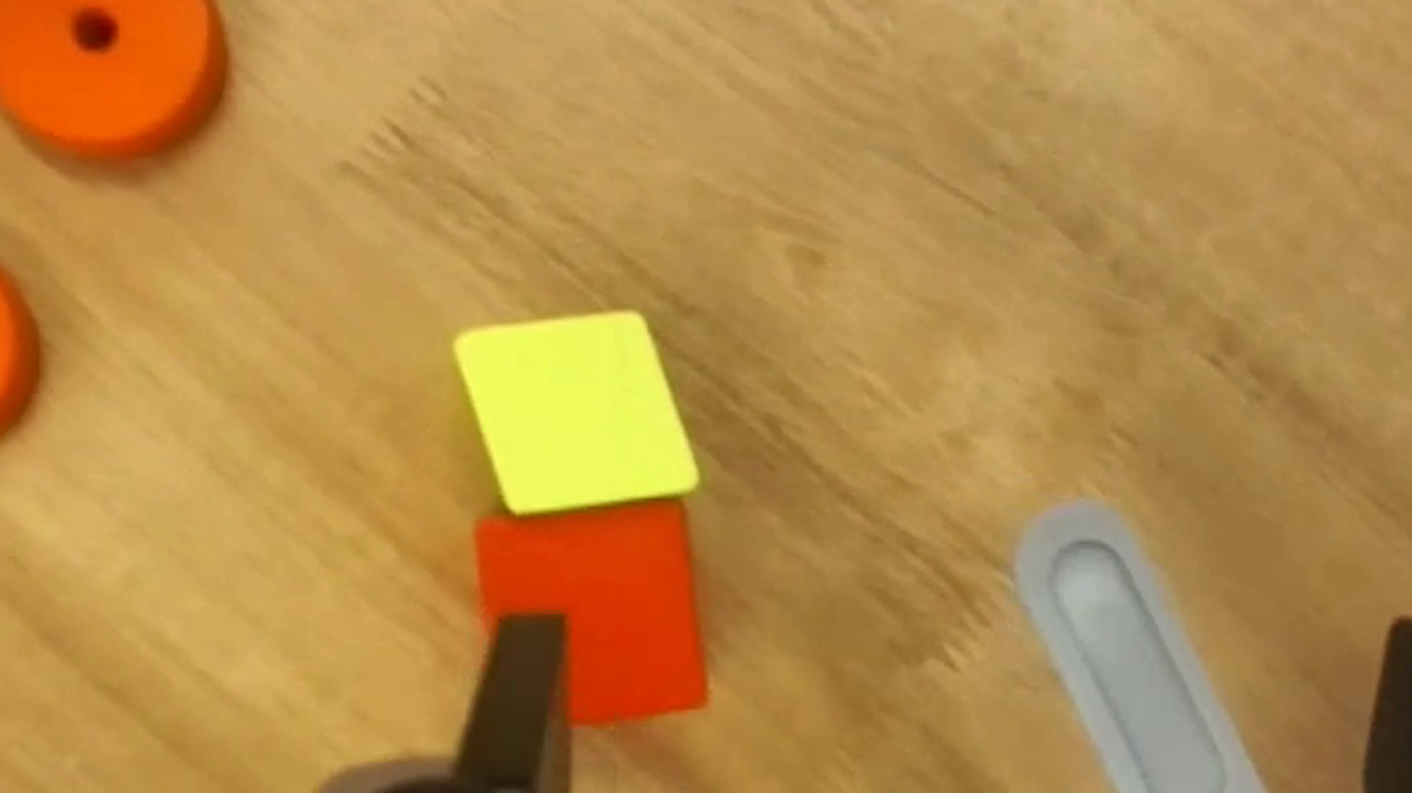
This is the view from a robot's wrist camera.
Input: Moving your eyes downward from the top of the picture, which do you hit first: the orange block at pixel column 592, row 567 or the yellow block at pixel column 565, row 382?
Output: the yellow block
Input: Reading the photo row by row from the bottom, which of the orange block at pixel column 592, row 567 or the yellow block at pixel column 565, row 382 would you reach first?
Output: the orange block
